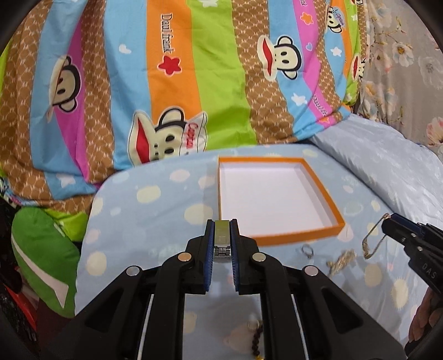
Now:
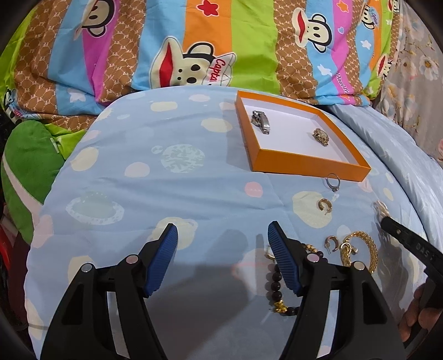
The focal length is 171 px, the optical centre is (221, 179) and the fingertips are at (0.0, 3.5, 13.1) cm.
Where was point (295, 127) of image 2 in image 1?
[274, 189]
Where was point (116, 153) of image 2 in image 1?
[121, 258]
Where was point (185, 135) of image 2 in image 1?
[173, 233]
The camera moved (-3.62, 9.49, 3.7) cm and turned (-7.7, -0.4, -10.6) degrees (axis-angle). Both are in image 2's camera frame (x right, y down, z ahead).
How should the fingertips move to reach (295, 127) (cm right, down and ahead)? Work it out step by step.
Match in image 1: (274, 189)
Lens distortion: too large to triangulate
Depth ≈ 29.7 cm
Right of the camera ≈ 14.3 cm
Down from the camera ≈ -10.2 cm
Offset = (right, down, depth) - fingertips = (14.3, -10.2, 29.7) - (0.0, 3.5, 13.1) = (14.3, -13.7, 16.6) cm
Would the fingertips close on that exact spot? no
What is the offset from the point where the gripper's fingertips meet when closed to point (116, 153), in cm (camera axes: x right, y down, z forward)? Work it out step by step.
Match in image 1: (121, 258)
Lens distortion: too large to triangulate
Depth ≈ 18.3 cm
Right of the camera ≈ -13.1 cm
Down from the camera ≈ -3.3 cm
Offset = (right, down, depth) - fingertips = (-13.1, -3.3, 18.3) - (0.0, 3.5, 13.1) = (-13.1, -6.8, 5.2) cm
Would the fingertips close on that exact spot? no
